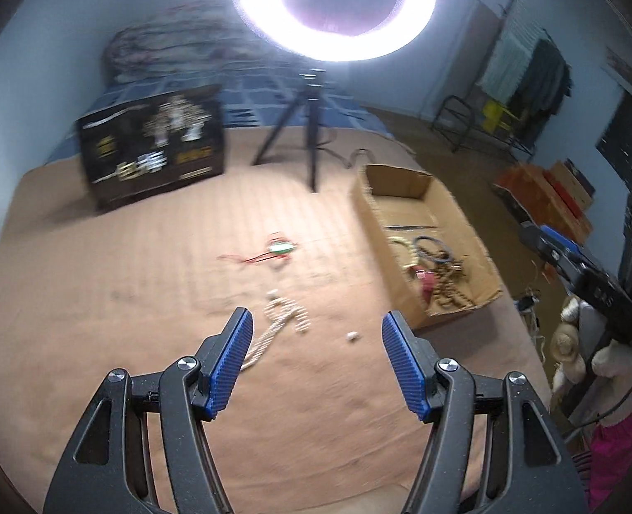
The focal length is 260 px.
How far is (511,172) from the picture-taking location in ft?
4.04

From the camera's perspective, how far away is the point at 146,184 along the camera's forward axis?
314mm

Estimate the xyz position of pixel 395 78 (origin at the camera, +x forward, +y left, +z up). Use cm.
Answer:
(152.8, -61.2, 135.8)

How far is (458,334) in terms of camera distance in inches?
12.60

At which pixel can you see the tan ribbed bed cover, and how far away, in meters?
[129, 277], 0.257 meters

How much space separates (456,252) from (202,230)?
1.335 ft

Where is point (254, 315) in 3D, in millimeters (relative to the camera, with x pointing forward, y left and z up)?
(276, 68, -66)

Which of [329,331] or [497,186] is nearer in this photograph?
[329,331]

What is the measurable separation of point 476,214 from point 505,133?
1.30 m

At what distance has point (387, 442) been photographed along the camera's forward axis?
0.22m

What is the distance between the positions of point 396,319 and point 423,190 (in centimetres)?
42.6

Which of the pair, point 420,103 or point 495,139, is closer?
point 420,103

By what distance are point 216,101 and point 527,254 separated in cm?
159.2

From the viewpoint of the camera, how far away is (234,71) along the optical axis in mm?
791

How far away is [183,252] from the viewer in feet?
0.98

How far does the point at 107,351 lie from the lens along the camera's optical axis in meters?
0.20

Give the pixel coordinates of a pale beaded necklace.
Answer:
[280, 323]

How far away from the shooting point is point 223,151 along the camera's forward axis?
1.198 feet

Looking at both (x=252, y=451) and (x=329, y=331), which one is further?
(x=329, y=331)
